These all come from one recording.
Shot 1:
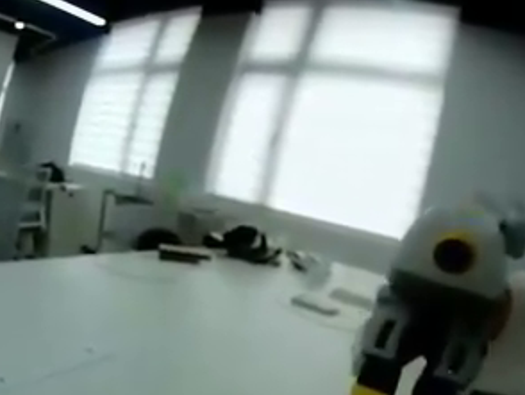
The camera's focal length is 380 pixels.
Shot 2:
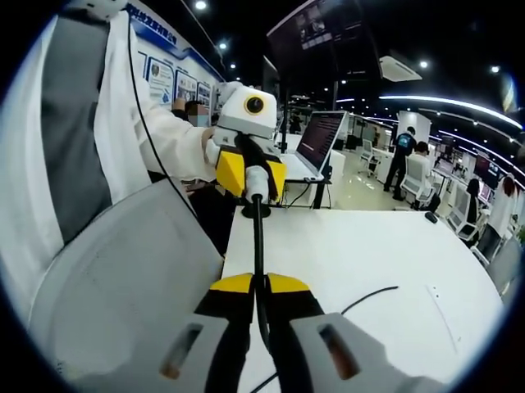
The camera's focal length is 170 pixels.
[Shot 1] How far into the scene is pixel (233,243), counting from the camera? 1.68 m
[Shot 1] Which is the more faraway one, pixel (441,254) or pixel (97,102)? pixel (97,102)
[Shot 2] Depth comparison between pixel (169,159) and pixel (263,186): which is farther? pixel (169,159)
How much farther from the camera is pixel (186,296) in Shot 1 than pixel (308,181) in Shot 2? 0.48 m
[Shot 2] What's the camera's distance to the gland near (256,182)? 0.13 m
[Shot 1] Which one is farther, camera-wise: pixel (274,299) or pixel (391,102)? pixel (391,102)
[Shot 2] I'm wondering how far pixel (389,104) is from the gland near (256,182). 6.53 m
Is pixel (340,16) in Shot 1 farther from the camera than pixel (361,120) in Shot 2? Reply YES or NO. NO
